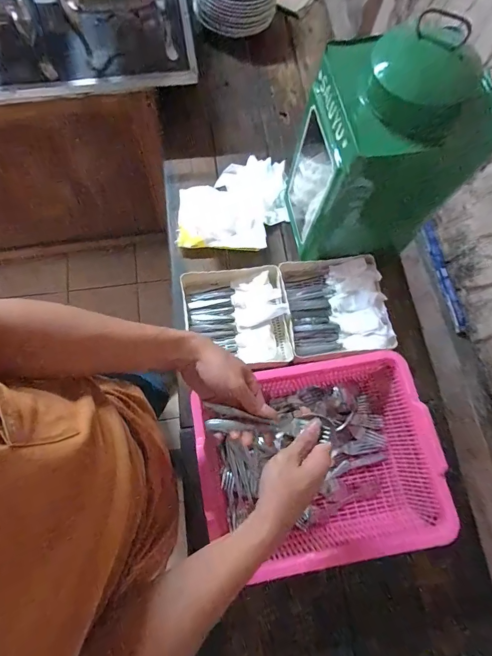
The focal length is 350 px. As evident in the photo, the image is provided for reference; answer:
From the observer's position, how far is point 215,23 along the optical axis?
1.028 meters

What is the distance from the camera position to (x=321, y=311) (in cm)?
78.7

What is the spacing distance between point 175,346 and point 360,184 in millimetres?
389

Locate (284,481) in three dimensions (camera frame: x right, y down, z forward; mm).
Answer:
(43, 176, 409)

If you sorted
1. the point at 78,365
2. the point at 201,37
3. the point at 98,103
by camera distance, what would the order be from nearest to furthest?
the point at 78,365
the point at 98,103
the point at 201,37

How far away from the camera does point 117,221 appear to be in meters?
1.337

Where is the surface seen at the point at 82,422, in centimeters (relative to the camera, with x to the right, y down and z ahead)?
(-16.3, 9.4, 34.2)

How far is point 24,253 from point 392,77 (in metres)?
1.372

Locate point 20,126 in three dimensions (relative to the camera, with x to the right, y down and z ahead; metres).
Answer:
(-0.597, -0.532, 0.896)

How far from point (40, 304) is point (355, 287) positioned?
0.620 m

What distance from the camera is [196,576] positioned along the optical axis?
1.213ft

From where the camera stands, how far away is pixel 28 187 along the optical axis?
3.517 ft

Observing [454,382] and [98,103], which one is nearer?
[98,103]

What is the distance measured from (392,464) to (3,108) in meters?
1.201

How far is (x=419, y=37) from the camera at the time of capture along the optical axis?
0.495m

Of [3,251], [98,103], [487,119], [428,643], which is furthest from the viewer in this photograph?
[3,251]

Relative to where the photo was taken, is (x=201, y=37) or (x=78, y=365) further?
(x=201, y=37)

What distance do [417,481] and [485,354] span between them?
89.4 cm

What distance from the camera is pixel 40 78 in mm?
805

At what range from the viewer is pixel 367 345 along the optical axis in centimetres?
73.8

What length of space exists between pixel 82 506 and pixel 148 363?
18.7 centimetres

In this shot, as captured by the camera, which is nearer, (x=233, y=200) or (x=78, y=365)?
(x=78, y=365)

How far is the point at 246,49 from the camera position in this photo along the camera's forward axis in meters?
1.093
